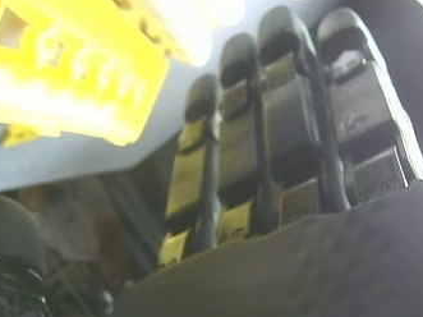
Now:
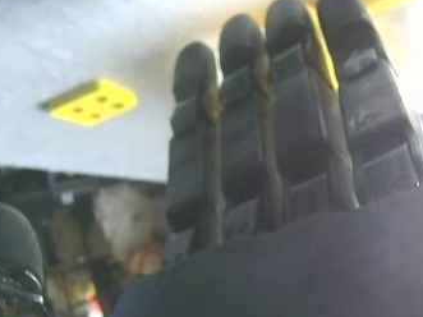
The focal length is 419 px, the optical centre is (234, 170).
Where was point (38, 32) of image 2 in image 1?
out of view
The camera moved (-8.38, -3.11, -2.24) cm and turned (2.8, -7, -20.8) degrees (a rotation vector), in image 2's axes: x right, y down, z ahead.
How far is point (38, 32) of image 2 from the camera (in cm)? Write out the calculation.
Match in image 1: out of view, so can't triangulate
Depth by eye ≈ 18.3 cm
